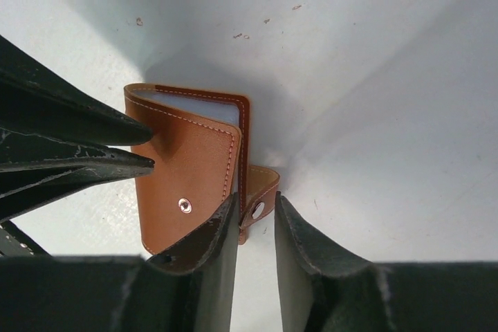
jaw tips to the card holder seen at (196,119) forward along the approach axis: 3 centimetres
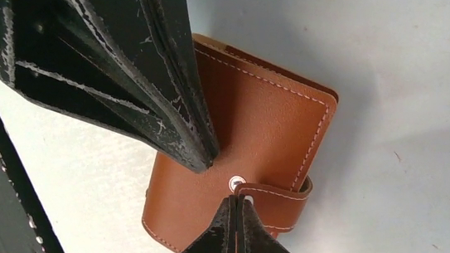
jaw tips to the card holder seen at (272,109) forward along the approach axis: 3 centimetres
